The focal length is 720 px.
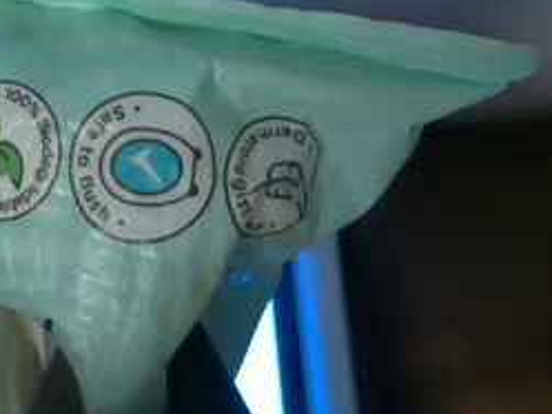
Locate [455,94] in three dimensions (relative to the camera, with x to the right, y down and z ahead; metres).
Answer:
(0.023, -0.016, 0.103)

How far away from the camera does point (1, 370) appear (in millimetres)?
88

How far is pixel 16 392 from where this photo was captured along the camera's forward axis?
0.289 ft

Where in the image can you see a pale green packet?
(145, 176)

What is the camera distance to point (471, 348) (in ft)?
0.716

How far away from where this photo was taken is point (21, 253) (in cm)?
8.2

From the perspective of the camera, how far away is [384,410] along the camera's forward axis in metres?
0.218

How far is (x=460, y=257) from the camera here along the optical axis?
22.8 cm

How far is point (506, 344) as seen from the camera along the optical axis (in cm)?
21.7

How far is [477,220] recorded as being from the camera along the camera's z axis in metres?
0.231
